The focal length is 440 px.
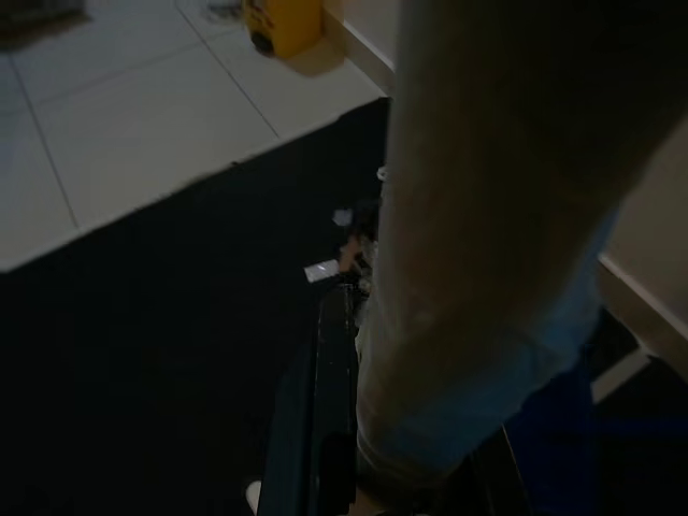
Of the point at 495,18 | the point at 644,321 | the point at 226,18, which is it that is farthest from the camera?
the point at 226,18

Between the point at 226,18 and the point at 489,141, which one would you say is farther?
the point at 226,18

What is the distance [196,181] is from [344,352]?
1.11 meters

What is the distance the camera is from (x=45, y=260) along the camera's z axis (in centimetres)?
99.8

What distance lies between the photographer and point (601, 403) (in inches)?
32.64

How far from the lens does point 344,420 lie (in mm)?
67

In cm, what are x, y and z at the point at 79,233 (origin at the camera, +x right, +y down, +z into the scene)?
(-63.7, -5.0, 103.3)

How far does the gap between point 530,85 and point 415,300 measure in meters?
0.03

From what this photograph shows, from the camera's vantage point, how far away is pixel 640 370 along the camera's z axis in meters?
0.86

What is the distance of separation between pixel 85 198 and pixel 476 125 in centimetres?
124.4

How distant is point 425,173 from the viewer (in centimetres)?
4.8

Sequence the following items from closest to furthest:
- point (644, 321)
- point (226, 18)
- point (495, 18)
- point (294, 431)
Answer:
point (495, 18) → point (294, 431) → point (644, 321) → point (226, 18)

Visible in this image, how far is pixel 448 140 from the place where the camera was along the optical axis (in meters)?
0.05

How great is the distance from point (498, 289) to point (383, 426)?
2.8cm

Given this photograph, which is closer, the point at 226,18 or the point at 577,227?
the point at 577,227

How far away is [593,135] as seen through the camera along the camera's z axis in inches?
1.77

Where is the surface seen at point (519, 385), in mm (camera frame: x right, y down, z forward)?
(24, 18, 61)

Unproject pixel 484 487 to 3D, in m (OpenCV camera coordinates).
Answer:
(0.021, 0.035, 0.065)

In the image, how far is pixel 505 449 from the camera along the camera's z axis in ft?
0.24

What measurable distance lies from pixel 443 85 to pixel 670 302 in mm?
973

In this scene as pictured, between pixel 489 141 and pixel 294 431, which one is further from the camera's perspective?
pixel 294 431

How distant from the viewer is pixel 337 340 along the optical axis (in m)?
0.08
